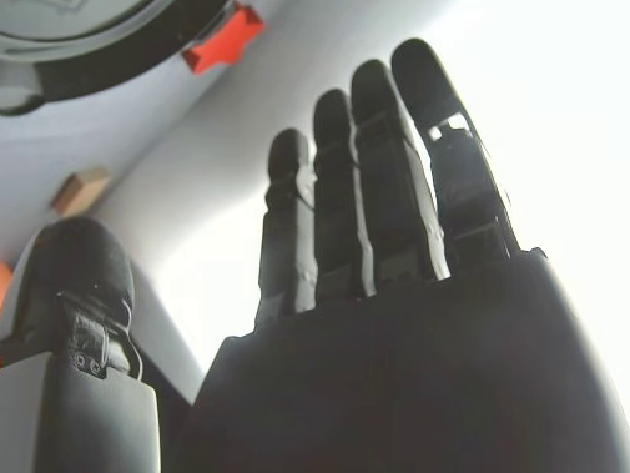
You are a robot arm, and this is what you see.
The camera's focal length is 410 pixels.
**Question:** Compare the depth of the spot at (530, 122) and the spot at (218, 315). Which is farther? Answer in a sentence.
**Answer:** Between the spot at (530, 122) and the spot at (218, 315), the object deeper in the scene is the spot at (218, 315).

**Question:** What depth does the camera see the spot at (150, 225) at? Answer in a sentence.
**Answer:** The spot at (150, 225) sits 43.3 cm from the camera.

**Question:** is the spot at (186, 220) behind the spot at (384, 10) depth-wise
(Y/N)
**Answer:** Y.

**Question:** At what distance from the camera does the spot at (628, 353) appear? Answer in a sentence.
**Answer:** The spot at (628, 353) appears at a camera distance of 36.9 cm.

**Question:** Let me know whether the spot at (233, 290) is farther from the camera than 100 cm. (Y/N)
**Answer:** N.

